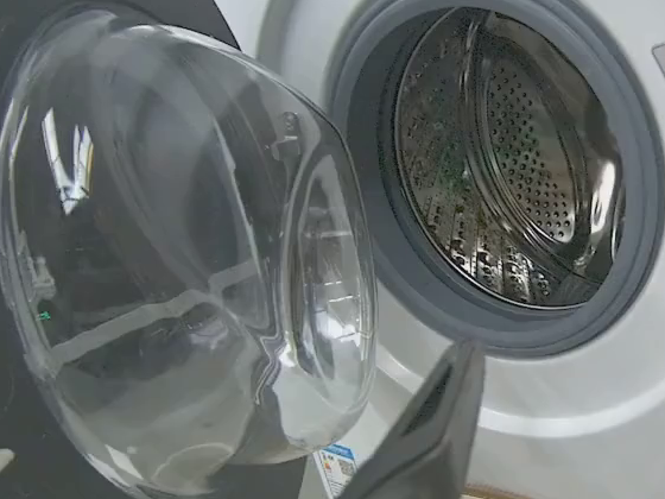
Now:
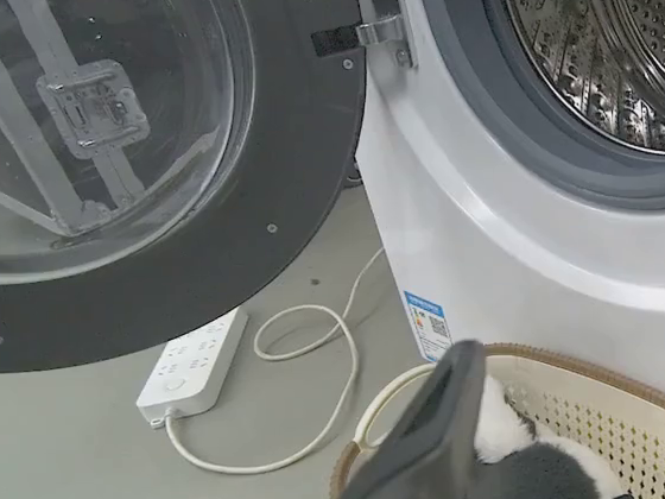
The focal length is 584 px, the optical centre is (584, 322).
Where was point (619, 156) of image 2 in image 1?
[506, 312]
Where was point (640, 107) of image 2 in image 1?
[520, 259]
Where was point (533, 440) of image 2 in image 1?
out of view
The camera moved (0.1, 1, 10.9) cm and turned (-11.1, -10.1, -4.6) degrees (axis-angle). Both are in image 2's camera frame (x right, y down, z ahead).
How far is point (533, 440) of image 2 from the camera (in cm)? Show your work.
Same point in image 1: out of view, so can't triangulate
Estimated depth: about 53.4 cm
